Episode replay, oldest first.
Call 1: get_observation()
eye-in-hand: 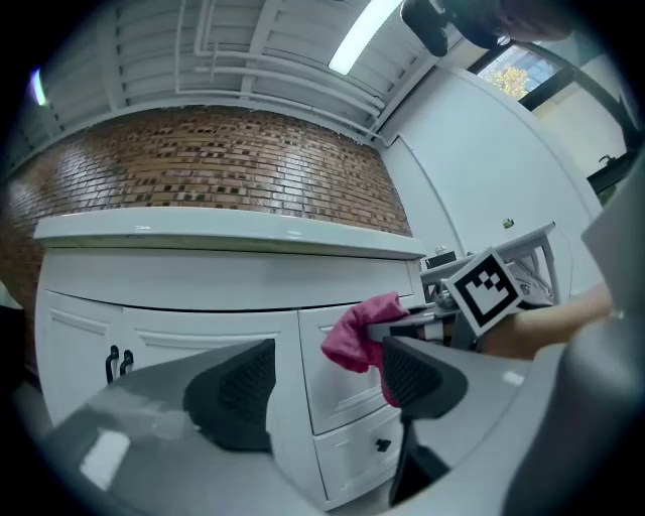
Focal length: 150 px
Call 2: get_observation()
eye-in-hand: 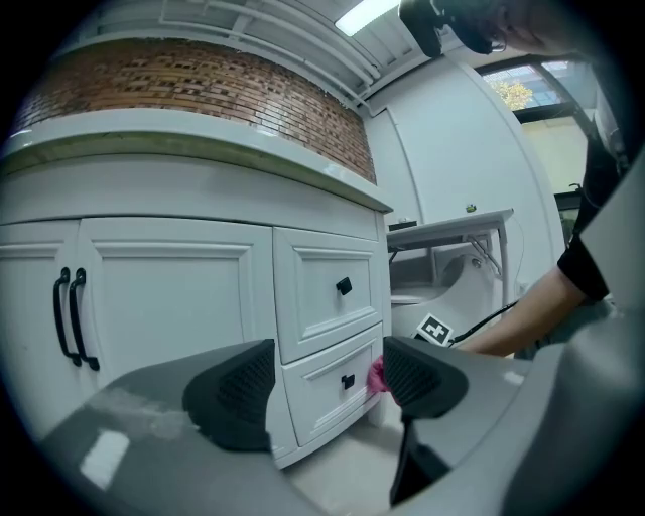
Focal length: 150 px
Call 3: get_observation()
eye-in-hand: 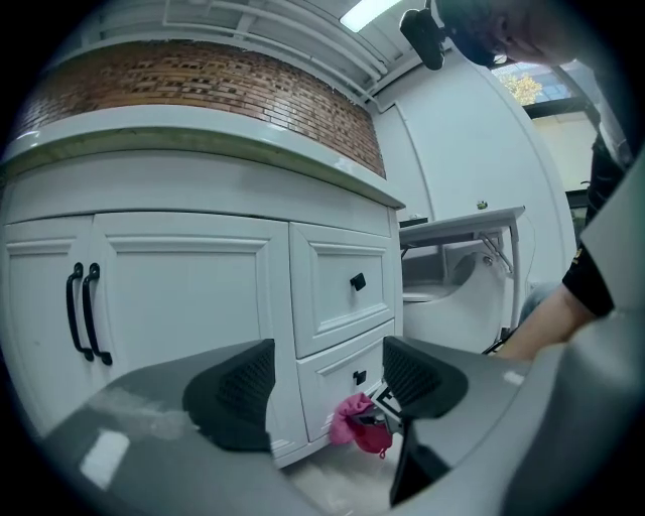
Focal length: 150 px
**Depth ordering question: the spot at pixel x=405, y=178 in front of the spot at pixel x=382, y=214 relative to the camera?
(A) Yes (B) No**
B

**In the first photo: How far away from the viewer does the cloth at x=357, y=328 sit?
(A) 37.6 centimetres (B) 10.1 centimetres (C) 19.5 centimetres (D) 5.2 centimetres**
C

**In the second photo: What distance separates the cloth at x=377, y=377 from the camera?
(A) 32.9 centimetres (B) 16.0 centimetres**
A

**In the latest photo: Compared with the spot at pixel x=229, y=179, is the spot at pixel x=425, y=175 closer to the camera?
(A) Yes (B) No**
B

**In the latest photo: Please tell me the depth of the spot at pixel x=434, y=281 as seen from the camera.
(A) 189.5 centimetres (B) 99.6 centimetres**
B

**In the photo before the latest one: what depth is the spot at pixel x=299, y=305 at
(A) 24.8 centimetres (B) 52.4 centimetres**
A

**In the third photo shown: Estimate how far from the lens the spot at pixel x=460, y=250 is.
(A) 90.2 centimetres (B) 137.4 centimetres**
A

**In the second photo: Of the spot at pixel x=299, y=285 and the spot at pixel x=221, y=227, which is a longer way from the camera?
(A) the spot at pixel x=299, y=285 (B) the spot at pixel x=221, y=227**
A

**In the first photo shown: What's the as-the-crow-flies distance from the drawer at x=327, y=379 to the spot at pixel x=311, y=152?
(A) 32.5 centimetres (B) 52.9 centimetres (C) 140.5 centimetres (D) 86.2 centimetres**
C

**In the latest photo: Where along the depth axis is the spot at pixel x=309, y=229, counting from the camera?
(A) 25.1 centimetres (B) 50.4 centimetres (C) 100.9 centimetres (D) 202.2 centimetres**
A

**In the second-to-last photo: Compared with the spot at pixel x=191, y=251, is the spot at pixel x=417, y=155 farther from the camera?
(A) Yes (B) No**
A

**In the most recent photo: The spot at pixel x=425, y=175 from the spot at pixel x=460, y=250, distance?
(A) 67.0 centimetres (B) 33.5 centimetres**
A

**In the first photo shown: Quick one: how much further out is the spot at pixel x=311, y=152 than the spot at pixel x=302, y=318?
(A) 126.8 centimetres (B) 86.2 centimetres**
B

